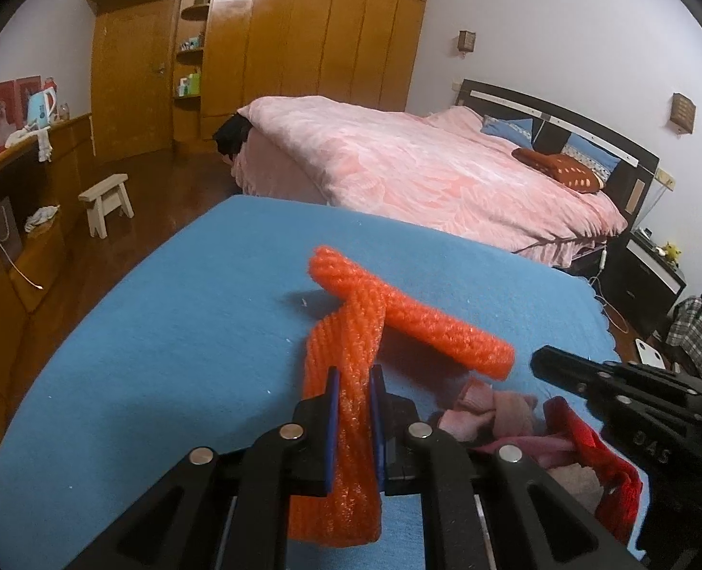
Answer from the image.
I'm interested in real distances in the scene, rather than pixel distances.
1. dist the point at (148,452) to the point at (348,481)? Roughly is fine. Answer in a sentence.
In the real scene, the point at (148,452) and the point at (348,481) are separated by 0.14 metres, point to point.
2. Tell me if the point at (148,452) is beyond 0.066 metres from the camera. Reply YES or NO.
YES
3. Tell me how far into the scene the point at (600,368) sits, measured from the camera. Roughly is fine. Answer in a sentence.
The camera is separated from the point at (600,368) by 0.11 metres.
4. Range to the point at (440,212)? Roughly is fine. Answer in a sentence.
The photo places the point at (440,212) at a depth of 0.54 metres.
